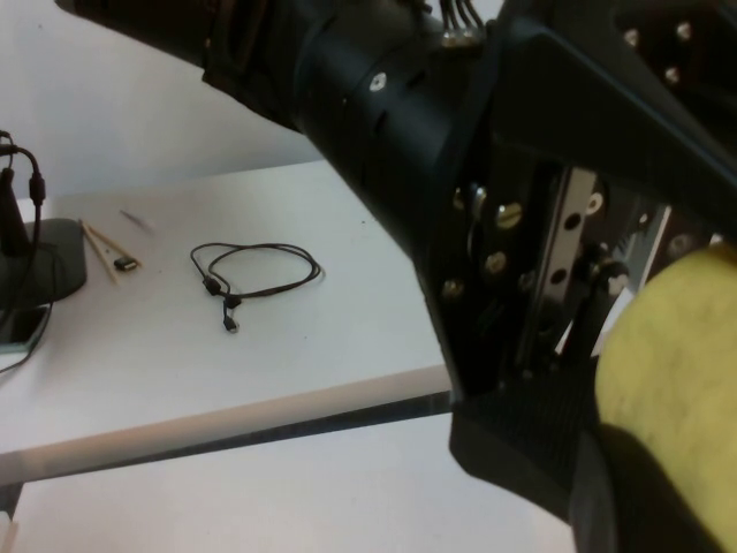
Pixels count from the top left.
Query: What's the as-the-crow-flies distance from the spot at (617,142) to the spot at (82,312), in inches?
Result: 27.8 in.
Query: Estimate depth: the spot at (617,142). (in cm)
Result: 11.5 cm.
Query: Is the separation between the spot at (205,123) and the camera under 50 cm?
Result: No.
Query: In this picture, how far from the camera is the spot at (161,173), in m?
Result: 1.053 m.
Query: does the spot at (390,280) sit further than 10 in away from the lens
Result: Yes.
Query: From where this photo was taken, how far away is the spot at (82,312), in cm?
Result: 73.3 cm.
